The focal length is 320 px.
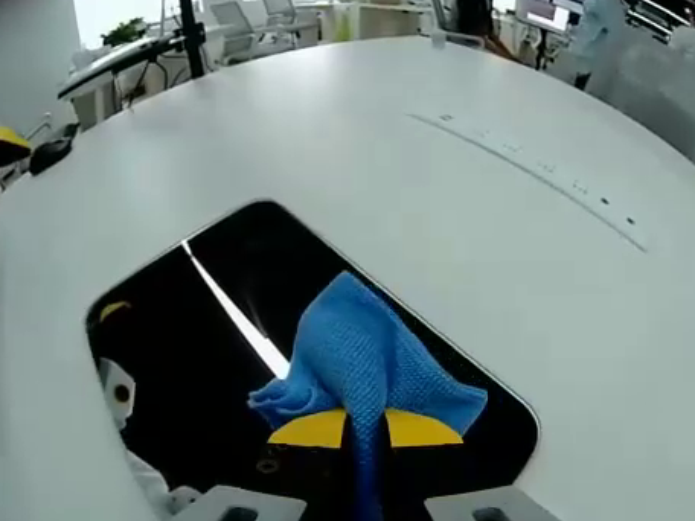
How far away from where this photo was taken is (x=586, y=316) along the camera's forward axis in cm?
16.2

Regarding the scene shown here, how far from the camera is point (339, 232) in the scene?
21.2 cm

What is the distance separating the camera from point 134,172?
0.283 metres

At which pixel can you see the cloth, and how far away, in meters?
(368, 369), 0.113 meters

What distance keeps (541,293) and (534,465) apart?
10.6cm

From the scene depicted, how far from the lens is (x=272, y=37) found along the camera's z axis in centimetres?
307.4

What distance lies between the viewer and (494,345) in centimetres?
15.4

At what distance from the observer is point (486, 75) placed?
0.516 m

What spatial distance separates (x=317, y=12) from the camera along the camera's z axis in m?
3.379

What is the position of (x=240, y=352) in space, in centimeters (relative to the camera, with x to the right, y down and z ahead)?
(-5.3, 4.6, 14.9)

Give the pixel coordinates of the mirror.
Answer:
[224,337]

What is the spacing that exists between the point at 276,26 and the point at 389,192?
3.966 meters

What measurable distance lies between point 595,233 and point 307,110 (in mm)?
333

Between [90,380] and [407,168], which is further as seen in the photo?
[407,168]

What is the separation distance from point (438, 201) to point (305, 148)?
13.5 centimetres

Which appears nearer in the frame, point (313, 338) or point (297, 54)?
point (313, 338)

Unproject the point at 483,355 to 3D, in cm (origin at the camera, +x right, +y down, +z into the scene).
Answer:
(7.0, 4.9, 15.0)

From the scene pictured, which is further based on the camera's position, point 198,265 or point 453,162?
point 453,162

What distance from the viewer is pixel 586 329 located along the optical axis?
0.512 ft
